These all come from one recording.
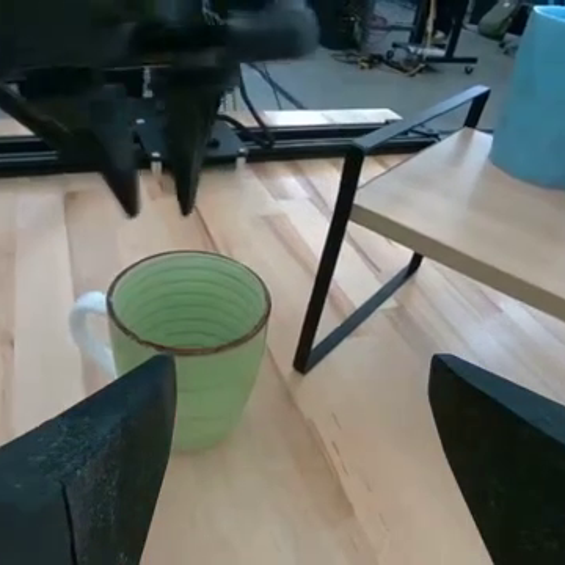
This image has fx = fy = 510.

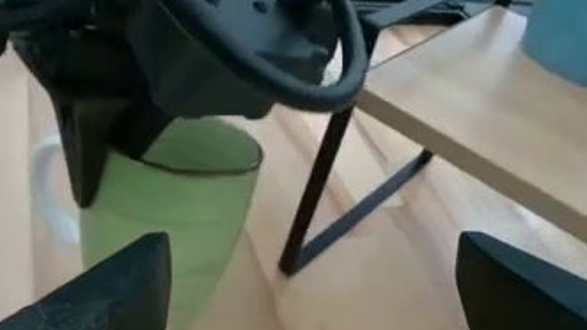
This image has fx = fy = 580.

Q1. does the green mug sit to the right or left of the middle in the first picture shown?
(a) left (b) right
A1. a

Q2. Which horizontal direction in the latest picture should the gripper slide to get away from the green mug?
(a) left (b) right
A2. b

